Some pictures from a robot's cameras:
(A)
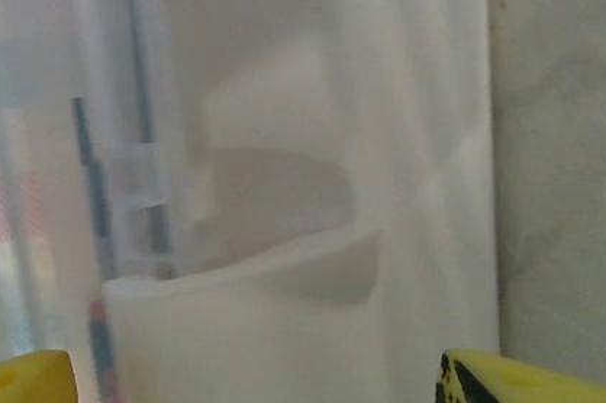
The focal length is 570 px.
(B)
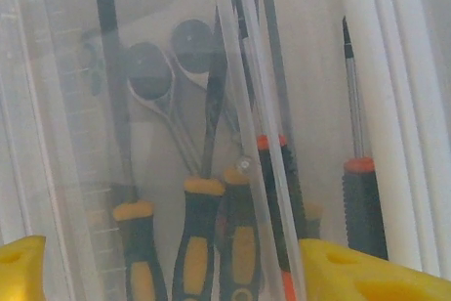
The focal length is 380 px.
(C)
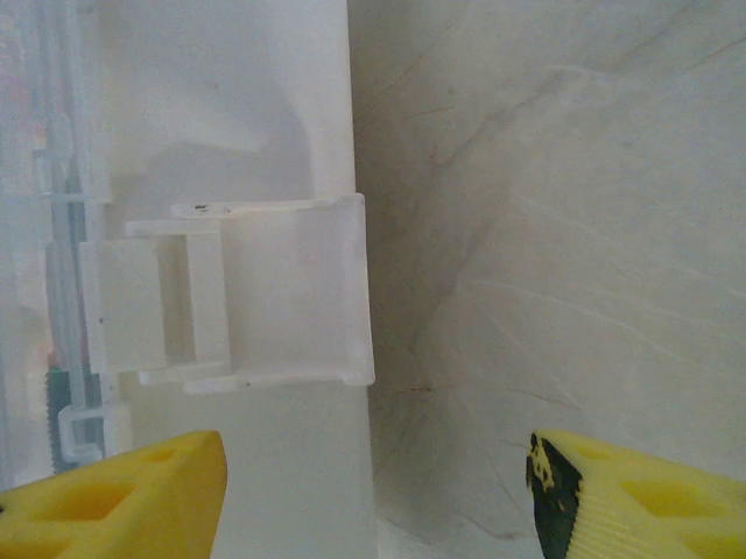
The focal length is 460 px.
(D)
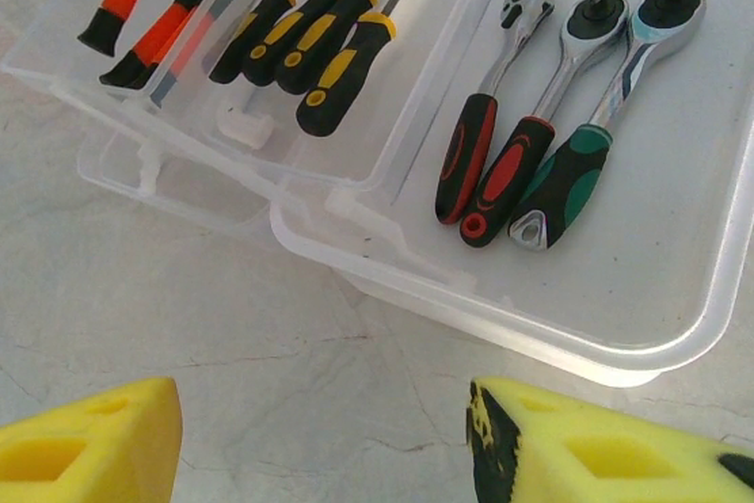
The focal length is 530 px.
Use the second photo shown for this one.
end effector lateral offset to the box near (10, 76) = Left by 9.0 cm.
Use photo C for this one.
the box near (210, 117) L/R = Left.
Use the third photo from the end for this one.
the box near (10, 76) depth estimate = 21.3 cm.
